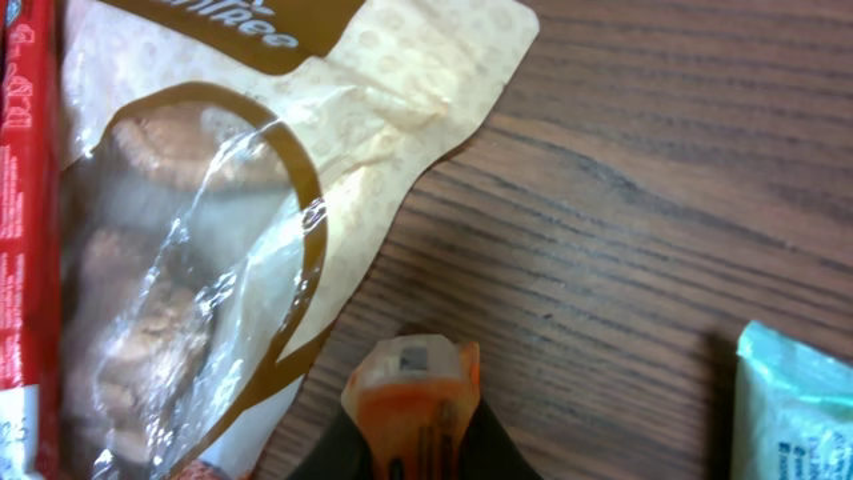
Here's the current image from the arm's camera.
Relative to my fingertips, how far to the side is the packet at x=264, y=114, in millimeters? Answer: From here, 37 millimeters left.
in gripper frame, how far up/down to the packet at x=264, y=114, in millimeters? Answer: It's 56 millimeters up in the gripper's frame.
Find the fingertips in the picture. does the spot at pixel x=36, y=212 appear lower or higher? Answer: In the picture, the spot at pixel x=36, y=212 appears higher than the fingertips.
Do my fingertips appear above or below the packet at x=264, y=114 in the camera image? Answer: In the camera image, the fingertips are below the packet at x=264, y=114.
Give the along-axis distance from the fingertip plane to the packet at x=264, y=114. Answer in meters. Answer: Looks like 0.032 meters.
